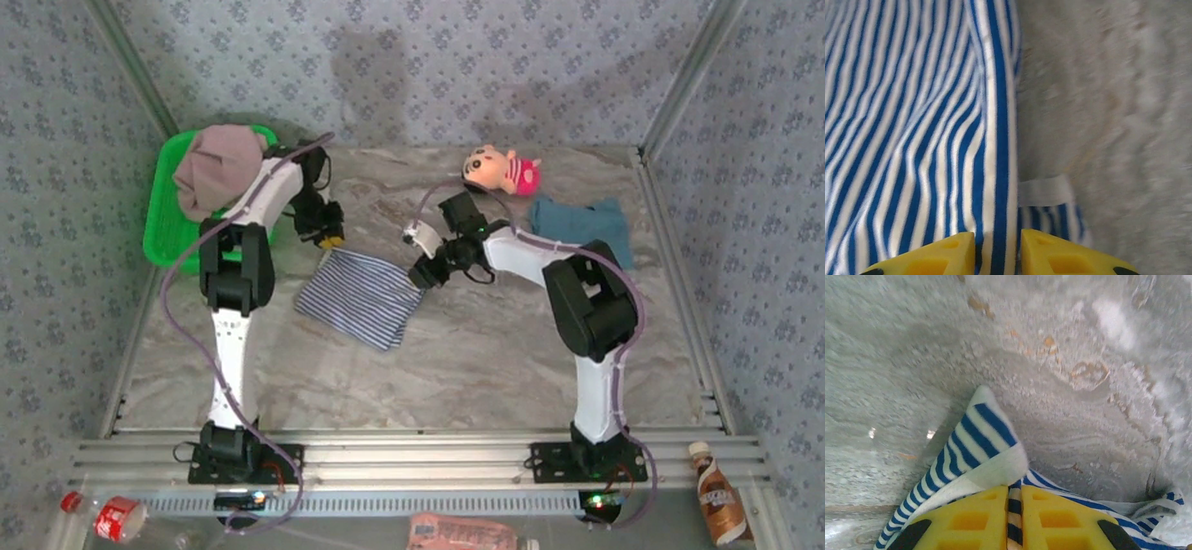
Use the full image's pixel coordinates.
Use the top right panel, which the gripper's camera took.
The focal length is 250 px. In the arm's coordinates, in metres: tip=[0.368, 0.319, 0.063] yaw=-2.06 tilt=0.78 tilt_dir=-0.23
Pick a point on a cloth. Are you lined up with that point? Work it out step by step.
Cloth: pixel (906, 124)
Where the gripper would land if lowered vertically: (1000, 241)
Error right in the picture ≈ -0.075 m
Error up in the picture ≈ 0.075 m
Picture right, in the arm's axes = (cos(yaw), sin(yaw)) = (cos(-2.06), sin(-2.06)) = (-0.470, -0.883)
Picture up, in the arm's axes = (-sin(yaw), cos(yaw)) = (0.883, -0.470)
Move = error right × picture right + error up × picture up = -0.075 × (-0.470, -0.883) + 0.075 × (0.883, -0.470) = (0.101, 0.031) m
Target = tip + move = (0.368, 0.319) + (0.101, 0.031) = (0.469, 0.350) m
Distance to move = √(0.101² + 0.031²) = 0.106 m
Lined up (within 0.02 m)? 0.106 ≥ 0.02, so no
